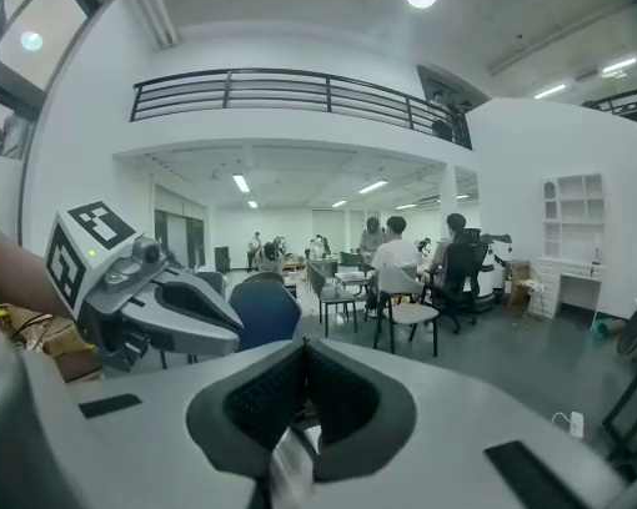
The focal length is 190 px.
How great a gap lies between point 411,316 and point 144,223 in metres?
4.538

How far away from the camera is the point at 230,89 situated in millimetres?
2185

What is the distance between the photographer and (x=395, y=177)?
15.960 feet

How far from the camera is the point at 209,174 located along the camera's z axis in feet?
12.658

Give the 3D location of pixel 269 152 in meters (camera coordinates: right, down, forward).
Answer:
(-0.913, -1.912, 3.166)

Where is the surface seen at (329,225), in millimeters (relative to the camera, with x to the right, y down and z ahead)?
(392, -1063, 6757)

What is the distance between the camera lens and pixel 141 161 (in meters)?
2.462

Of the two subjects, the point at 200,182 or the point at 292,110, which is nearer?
the point at 292,110

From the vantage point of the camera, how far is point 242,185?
13.180 ft

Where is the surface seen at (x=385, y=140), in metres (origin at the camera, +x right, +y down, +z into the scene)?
(1.115, -1.848, 2.693)

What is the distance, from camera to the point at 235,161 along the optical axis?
339.4 cm

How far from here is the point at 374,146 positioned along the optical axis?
2.652 m

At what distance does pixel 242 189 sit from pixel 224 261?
3.113 metres

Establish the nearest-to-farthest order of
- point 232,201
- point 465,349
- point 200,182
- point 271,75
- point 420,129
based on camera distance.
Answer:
point 465,349, point 271,75, point 420,129, point 200,182, point 232,201

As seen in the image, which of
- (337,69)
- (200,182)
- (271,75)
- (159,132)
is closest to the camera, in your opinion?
(159,132)

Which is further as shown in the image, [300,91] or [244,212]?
[244,212]

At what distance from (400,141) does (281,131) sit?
1985 mm

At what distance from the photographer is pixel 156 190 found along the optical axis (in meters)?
3.319

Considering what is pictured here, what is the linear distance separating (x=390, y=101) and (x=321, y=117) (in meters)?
1.712

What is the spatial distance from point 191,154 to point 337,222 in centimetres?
509.8

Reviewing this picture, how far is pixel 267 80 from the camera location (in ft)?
7.540

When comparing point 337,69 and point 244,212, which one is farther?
point 244,212

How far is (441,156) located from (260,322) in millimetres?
4069
